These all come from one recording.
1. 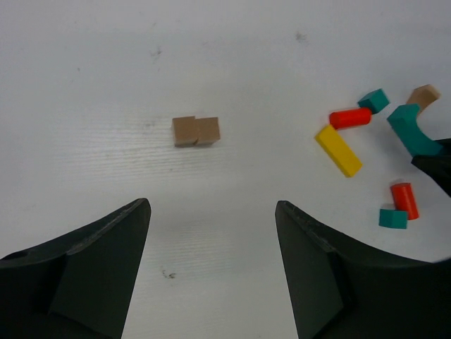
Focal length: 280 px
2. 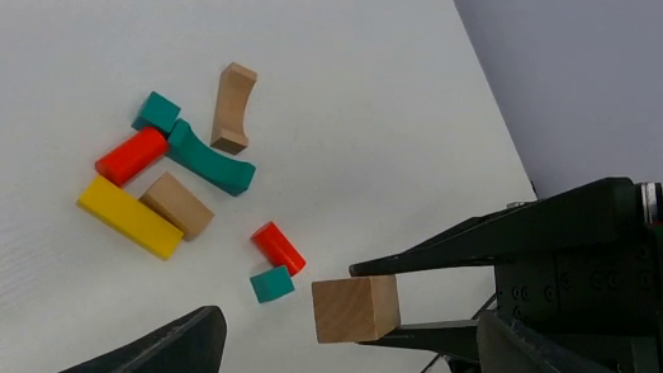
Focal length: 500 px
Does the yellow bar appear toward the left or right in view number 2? Left
